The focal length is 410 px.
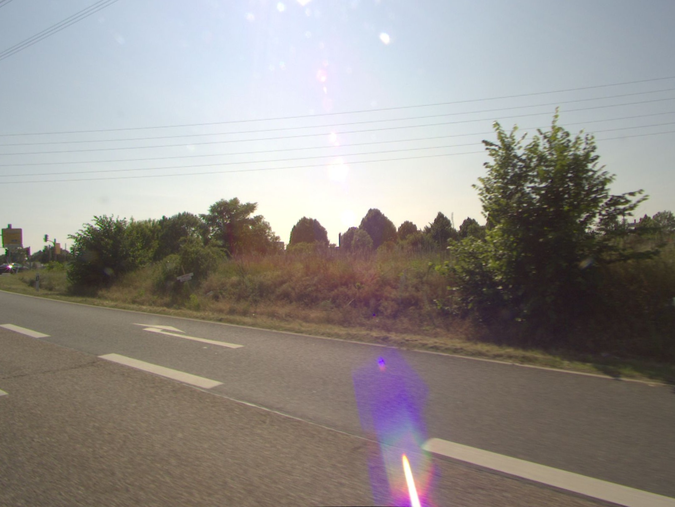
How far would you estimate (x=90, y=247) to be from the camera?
24210 millimetres

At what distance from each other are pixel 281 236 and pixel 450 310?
59846 millimetres

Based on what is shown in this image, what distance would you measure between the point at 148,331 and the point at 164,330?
35cm

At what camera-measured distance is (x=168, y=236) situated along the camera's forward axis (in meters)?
65.2

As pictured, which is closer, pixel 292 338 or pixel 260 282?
pixel 292 338

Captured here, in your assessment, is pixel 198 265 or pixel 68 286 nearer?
pixel 198 265

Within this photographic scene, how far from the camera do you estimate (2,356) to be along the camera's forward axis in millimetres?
7109

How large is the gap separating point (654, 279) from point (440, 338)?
4.79m

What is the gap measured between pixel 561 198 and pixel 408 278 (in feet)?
16.8

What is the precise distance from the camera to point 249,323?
10620 millimetres

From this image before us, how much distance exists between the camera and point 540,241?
890cm

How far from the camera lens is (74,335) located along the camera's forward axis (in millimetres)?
9017

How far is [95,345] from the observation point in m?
7.99

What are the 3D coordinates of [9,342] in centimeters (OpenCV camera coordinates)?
(-636, 166, 839)

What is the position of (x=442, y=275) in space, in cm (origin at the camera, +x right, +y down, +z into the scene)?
(250, 50, 976)

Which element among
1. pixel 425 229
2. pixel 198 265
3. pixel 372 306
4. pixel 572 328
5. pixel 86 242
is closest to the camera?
pixel 572 328

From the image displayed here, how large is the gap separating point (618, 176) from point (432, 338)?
5.52 m

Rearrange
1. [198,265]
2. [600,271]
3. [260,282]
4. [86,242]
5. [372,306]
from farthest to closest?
[86,242]
[198,265]
[260,282]
[372,306]
[600,271]

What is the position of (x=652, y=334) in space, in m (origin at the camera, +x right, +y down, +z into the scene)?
(5.81, 1.44, 7.33)

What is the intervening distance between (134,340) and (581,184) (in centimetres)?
971

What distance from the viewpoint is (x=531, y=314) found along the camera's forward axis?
7.61 meters

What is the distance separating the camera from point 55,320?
11416mm

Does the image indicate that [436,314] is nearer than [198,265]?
Yes
